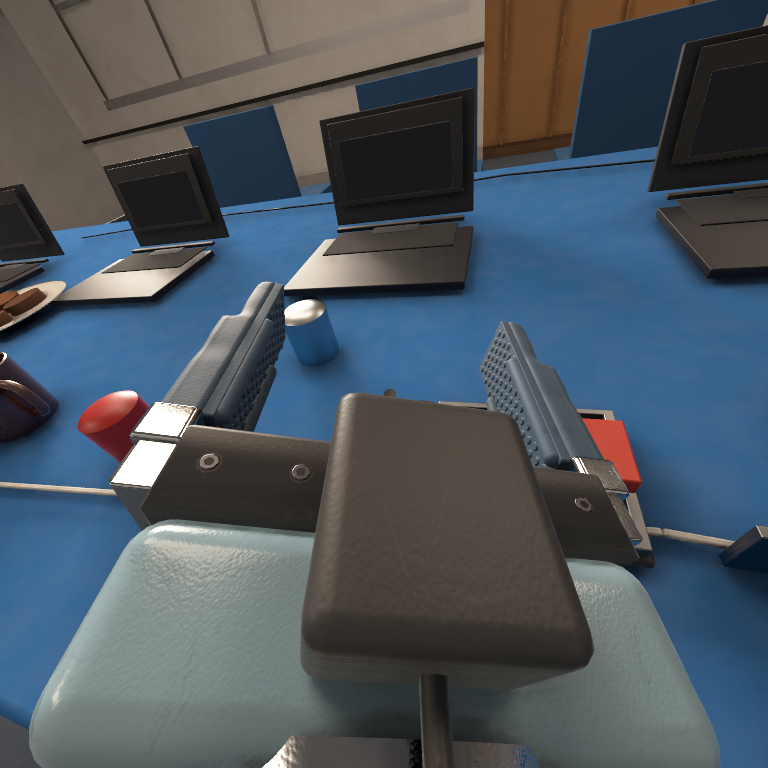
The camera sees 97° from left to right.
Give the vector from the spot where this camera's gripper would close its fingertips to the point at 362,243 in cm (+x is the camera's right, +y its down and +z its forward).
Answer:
(-4.6, -26.0, 53.2)

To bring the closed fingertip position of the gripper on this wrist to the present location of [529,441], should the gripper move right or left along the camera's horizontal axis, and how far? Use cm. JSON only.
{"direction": "right", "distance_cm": 4.6}

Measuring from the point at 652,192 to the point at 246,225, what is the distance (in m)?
1.011

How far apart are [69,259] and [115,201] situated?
5.971 metres

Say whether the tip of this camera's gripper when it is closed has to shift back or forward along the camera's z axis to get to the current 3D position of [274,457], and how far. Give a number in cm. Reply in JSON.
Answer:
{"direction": "back", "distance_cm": 8.7}

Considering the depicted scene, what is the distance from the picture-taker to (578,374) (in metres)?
0.364

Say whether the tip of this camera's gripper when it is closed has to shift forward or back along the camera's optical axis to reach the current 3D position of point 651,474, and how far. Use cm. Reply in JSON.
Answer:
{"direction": "forward", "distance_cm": 11.8}

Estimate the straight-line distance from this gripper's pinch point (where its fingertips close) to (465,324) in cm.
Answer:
33.2

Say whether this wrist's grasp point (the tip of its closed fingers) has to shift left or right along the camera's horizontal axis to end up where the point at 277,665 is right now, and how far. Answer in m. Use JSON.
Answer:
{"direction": "left", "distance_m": 0.017}

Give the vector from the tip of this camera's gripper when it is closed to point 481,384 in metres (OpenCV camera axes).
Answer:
(0.106, 0.026, 0.223)

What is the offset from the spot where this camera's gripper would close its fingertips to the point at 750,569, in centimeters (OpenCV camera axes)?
(22.7, 14.1, 5.7)

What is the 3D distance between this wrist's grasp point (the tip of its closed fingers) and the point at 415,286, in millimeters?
405

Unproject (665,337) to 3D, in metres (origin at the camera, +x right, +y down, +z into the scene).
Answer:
(0.315, -0.052, 0.380)

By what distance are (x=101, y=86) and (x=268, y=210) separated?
5.753 m

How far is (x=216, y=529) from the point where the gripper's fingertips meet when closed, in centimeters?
11.5

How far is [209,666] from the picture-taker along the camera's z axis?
0.146ft

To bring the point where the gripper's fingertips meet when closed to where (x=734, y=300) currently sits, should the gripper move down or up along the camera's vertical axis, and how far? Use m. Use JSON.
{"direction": "up", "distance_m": 0.074}

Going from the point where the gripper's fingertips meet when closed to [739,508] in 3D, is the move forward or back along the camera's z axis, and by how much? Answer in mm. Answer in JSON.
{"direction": "forward", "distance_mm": 89}

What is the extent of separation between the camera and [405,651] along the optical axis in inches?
1.31

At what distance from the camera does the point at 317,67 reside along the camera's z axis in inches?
147.90
